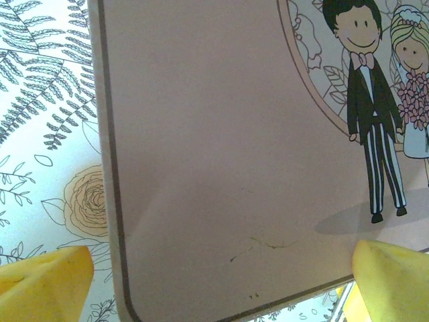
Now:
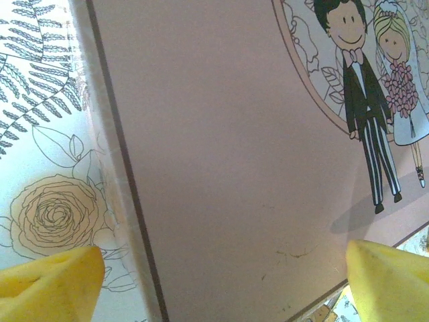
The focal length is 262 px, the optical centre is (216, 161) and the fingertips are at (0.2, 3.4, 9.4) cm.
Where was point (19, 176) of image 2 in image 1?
[71, 164]
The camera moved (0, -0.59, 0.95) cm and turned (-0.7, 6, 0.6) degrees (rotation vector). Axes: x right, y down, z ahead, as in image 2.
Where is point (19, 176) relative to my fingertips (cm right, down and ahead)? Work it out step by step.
Match in image 1: (71, 164)
Lens distortion: small
Without the rotation = (71, 164) rotated by (0.7, -6, -0.6) degrees = (33, 163)
Parallax in x = 33 - 19 = 14 px
Pixels from centre = 33 - 216 = -183 px
Depth = (focal length * move right - pixels from centre * move ahead) / parallax = (262 * 0 - (-183) * 0.95) / 14 = (0 - (-173.85)) / 14 = 173.85 / 14 = 12.4 cm
Right of the camera ≈ -9.5 cm
Down from the camera ≈ 0.7 cm
From the fingertips = (right, down, depth) - fingertips = (-9.5, 0.7, 12.4) - (0.2, 3.4, 9.4) = (-9.7, -2.7, 3.0) cm
If I closed now, would that point be between the fingertips? no
